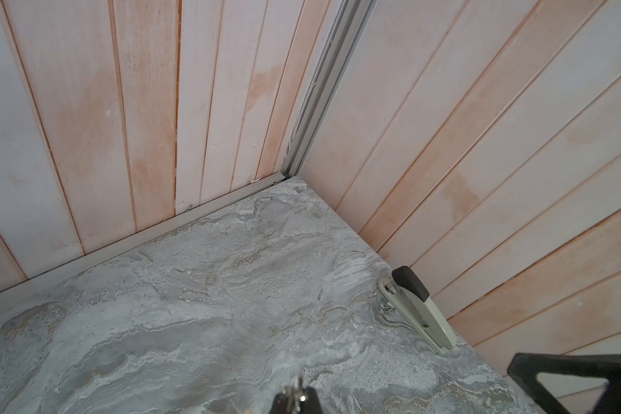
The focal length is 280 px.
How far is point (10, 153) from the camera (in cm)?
23.9
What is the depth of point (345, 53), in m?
0.46
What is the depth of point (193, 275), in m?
0.40
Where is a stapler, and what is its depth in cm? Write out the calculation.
Pixel: (404, 290)
Edge pixels: (406, 320), (430, 298)
Span in the image = sqrt((430 - 406)^2 + (320 - 298)^2) = 33 px
True span: about 5.6 cm
Depth = focal length * true span / span in the image = 280 * 5.6 / 33 = 47.5 cm
